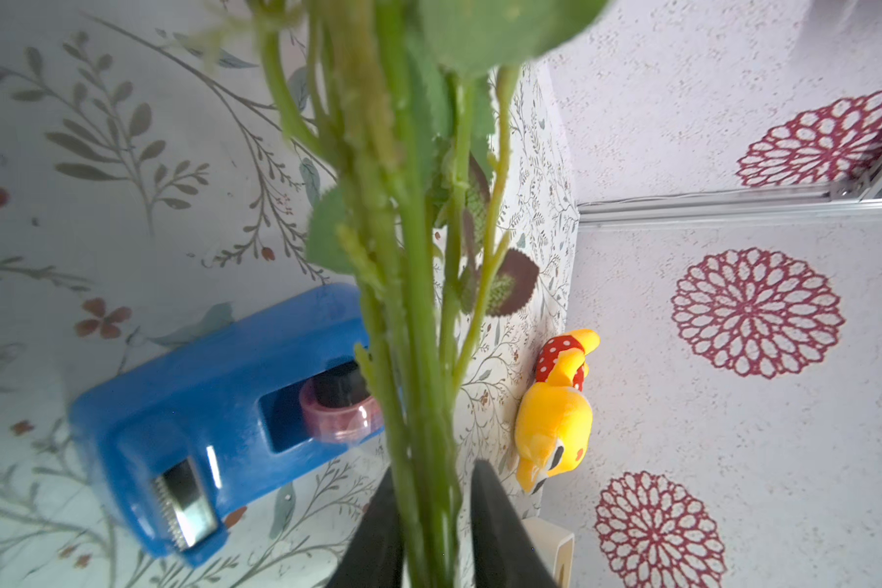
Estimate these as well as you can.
<question>Relative to my fingertips, how far to the side is the cutter?
(a) right 7 cm
(b) left 7 cm</question>
<answer>b</answer>
<question>How much do the fingers need to go left or right to get in line with the roll?
(a) right 4 cm
(b) left 4 cm</question>
<answer>b</answer>
<question>To reach the tape dispenser, how far do I go left or right, up or down, forward or back?
(a) right 7 cm, up 1 cm and forward 1 cm
(b) left 7 cm, up 1 cm and forward 1 cm</question>
<answer>b</answer>
<question>How far does the roll lie from the point of view of this shot?
(a) 7 cm
(b) 12 cm</question>
<answer>b</answer>
